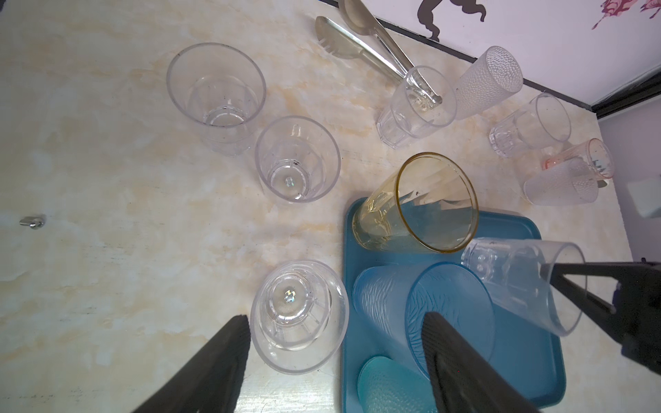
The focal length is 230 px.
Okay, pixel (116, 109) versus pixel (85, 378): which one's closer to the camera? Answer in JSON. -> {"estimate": "pixel (85, 378)"}
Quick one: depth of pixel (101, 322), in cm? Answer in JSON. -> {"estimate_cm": 21.7}
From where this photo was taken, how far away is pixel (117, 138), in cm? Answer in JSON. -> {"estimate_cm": 25.3}
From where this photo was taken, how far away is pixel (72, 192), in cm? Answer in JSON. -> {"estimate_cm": 23.1}
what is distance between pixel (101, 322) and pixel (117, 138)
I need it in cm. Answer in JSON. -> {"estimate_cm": 17.6}
